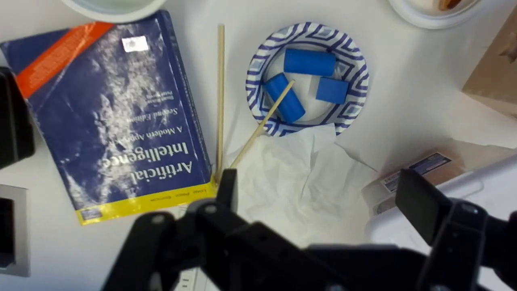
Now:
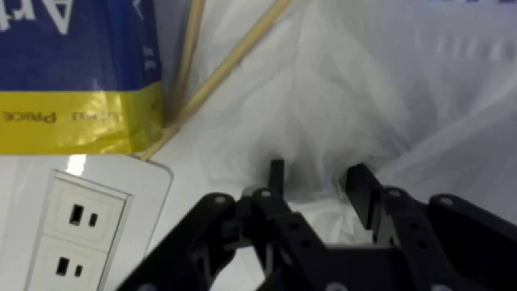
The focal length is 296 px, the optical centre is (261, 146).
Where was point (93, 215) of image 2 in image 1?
hidden
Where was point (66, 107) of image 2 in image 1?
[191, 190]
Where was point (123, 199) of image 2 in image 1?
hidden
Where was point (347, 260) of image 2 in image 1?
on the gripper
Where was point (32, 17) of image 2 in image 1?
[181, 170]
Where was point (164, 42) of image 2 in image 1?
[209, 157]
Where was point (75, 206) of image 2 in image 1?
hidden
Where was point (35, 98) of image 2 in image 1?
[183, 189]
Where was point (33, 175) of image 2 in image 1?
[171, 210]
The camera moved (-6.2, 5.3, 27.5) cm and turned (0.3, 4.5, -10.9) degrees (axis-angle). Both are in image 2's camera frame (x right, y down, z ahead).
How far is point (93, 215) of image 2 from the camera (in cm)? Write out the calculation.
In image 1: hidden, so can't triangulate
Depth ~ 17.7 cm
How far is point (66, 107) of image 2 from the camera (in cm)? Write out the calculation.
In image 1: (191, 190)
Lens distortion: small
With the camera's turn undone = (191, 190) rotated by (-0.3, -4.5, 10.9) degrees = (159, 176)
Parallax in x = 159 - 66 = 93 px
Pixels from centre = 159 - 261 = -102 px
Depth = (focal length * move right - pixels from centre * move ahead) / parallax = (296 * (-6.2) - (-102) * 27.5) / 93 = (-1835.2 - (-2805)) / 93 = 969.8 / 93 = 10.4 cm
